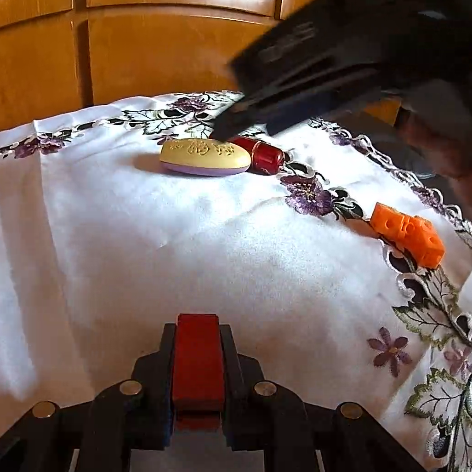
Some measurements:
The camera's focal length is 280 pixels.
For a two-finger grasp, how wide is the red block at (198, 389), in cm?

1.6 centimetres

How far is the red block at (198, 389) from the white embroidered cloth at (63, 247), in cm?

12.4 centimetres

Guess how far the red block at (198, 389) is from the lens. [cm]

7.7 centimetres

Find the depth of the white embroidered cloth at (63, 247). [cm]

15.8 centimetres

